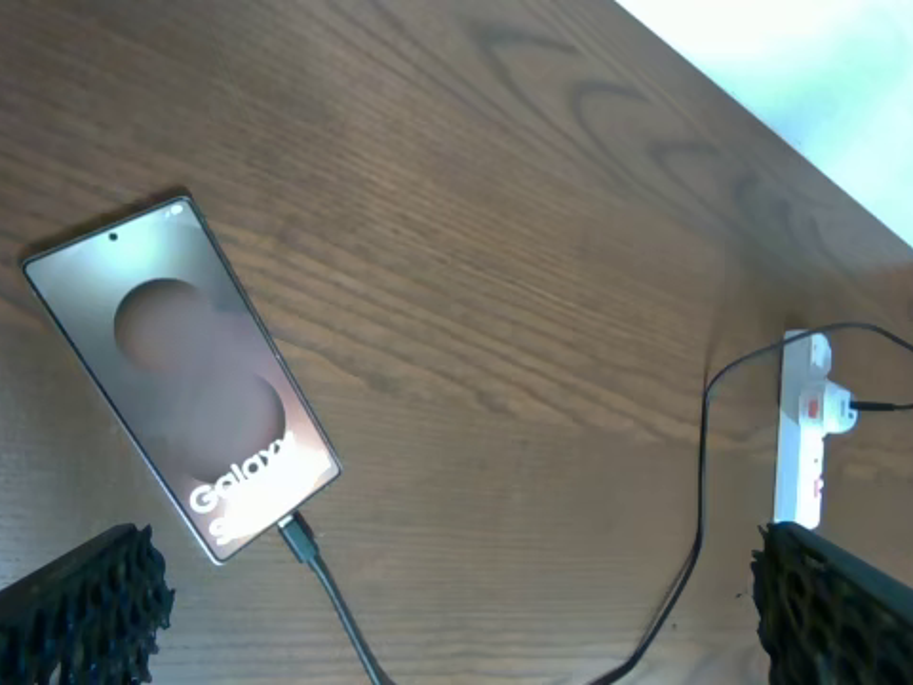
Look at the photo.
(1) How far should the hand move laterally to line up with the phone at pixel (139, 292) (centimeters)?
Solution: Left: 14.3 centimetres.
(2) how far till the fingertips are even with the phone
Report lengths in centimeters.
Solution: 18.9 centimetres.
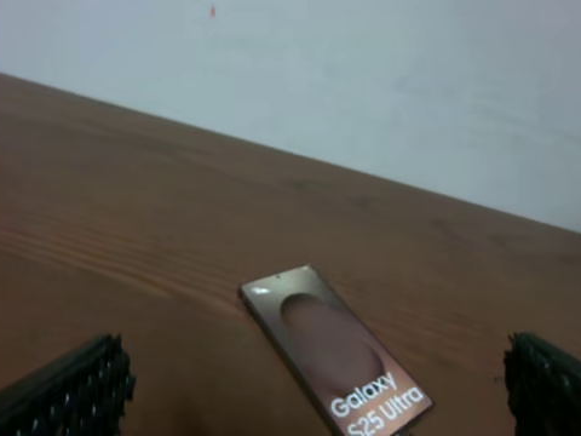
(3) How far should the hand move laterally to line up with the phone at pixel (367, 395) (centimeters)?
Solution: Right: 3.6 centimetres.
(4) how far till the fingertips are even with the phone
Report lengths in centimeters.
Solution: 11.9 centimetres.
